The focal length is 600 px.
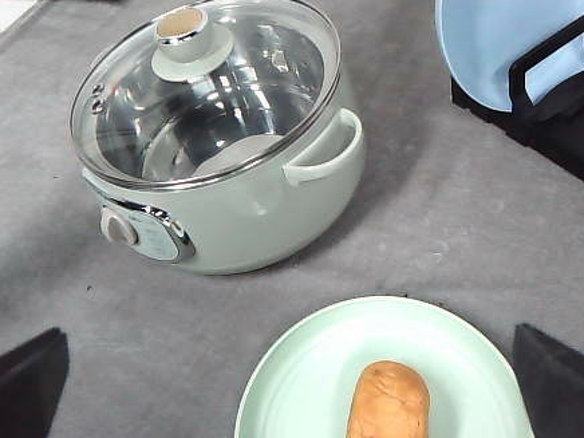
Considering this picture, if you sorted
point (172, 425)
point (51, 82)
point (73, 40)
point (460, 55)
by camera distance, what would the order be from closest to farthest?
point (172, 425), point (460, 55), point (51, 82), point (73, 40)

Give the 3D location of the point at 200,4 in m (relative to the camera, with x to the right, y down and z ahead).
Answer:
(-0.086, -0.202, 0.566)

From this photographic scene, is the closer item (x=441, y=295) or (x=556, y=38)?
(x=441, y=295)

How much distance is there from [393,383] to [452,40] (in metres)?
0.294

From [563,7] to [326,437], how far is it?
1.442 ft

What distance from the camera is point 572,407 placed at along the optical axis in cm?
9.7

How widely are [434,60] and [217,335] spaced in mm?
381

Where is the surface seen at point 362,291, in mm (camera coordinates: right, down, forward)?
(59, 61, 511)

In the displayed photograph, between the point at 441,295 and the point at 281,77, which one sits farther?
the point at 281,77

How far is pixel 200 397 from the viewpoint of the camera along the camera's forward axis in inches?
19.22

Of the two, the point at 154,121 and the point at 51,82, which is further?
the point at 51,82

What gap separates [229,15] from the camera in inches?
22.04

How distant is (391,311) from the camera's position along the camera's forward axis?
1.547 feet

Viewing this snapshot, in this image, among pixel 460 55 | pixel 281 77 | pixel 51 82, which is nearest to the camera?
pixel 460 55

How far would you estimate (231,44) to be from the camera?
49.2 cm

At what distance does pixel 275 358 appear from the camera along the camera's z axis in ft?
1.532

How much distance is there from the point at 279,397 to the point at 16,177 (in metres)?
0.444

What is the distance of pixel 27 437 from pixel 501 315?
16.64 inches

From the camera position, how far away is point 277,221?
1.579 ft

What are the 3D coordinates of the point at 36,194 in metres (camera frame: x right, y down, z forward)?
(-0.288, -0.027, 0.686)

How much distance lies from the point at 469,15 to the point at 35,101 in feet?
1.869

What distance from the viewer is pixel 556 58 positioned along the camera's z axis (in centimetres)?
56.6

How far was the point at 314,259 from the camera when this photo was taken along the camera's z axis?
21.33 inches
